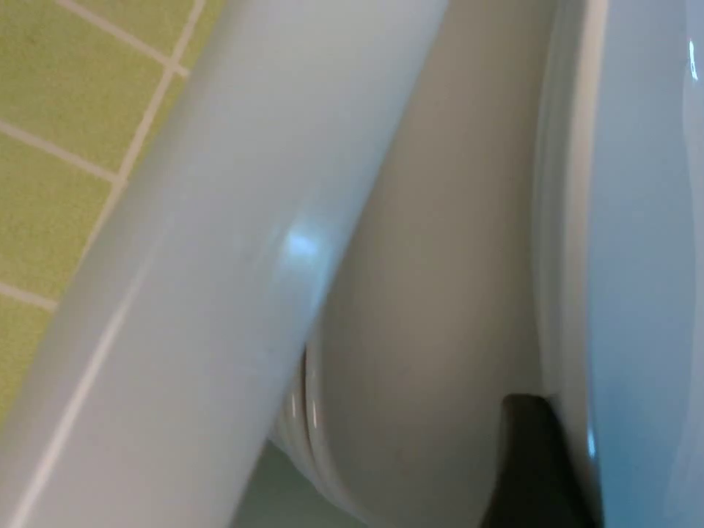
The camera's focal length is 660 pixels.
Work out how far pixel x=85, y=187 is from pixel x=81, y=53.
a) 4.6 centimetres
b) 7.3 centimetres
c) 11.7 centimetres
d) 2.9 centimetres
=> d
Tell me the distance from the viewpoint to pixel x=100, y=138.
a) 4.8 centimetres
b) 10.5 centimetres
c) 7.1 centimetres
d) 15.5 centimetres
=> d
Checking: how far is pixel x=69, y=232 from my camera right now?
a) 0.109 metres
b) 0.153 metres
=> b
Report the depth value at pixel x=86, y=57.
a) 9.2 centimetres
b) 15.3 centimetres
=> b
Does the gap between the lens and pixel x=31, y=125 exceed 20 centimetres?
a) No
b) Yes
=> a
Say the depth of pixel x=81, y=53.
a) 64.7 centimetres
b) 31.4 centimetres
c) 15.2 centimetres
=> c
